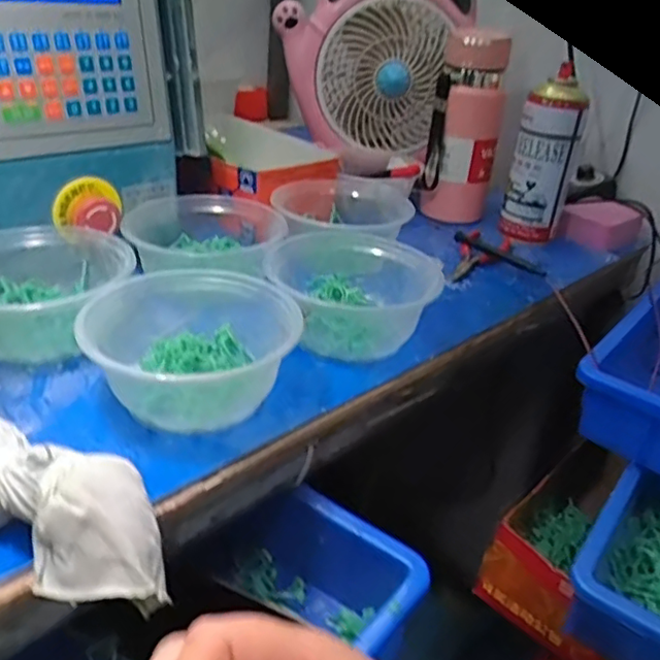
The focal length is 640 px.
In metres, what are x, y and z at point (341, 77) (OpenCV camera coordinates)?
(0.014, -0.304, 0.768)

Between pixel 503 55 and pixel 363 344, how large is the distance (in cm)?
38.7

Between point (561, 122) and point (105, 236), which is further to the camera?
point (561, 122)

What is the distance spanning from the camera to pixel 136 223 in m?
0.566

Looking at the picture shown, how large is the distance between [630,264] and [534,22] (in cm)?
34.4

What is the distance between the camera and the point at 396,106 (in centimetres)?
77.4

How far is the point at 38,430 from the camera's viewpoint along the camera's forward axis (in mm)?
391

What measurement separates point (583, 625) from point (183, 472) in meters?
0.326

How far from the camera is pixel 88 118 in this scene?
50.7 centimetres

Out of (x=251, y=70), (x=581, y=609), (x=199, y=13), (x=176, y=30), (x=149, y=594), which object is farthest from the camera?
(x=251, y=70)

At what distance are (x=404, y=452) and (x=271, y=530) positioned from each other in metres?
0.792

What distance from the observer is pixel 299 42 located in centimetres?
75.8

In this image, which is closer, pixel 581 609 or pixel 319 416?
pixel 319 416

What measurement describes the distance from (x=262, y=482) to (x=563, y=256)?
48.3 centimetres

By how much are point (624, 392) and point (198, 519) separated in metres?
0.364

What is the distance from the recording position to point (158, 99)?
0.543 meters

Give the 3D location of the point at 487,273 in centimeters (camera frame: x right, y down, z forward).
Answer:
(15.7, -5.6, 63.8)

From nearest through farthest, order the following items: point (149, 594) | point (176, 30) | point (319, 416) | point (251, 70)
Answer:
point (149, 594) < point (319, 416) < point (176, 30) < point (251, 70)

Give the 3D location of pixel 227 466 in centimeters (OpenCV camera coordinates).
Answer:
(-6.1, 8.1, 38.0)

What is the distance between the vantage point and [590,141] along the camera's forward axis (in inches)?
32.94

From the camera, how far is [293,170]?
637mm

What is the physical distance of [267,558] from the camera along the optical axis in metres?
0.469

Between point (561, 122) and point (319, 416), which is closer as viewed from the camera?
point (319, 416)
